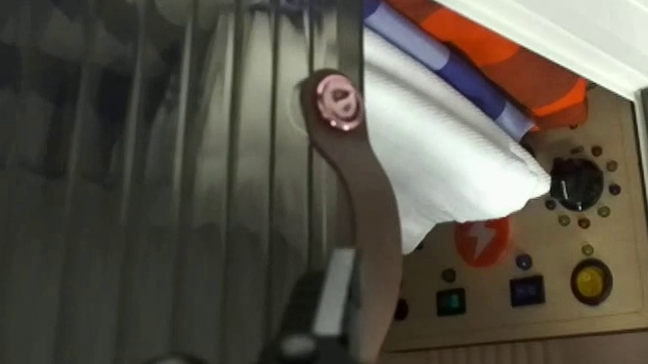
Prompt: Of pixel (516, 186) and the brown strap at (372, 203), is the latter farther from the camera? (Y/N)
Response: N.

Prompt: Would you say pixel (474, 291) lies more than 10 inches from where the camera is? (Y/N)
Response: Y.

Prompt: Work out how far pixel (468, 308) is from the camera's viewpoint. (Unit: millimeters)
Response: 396 millimeters.

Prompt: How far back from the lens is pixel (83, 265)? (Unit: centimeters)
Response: 15.5 centimeters.

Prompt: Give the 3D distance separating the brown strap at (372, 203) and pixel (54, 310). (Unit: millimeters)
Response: 76 millimeters.

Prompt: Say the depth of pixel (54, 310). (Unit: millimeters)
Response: 149 millimeters.

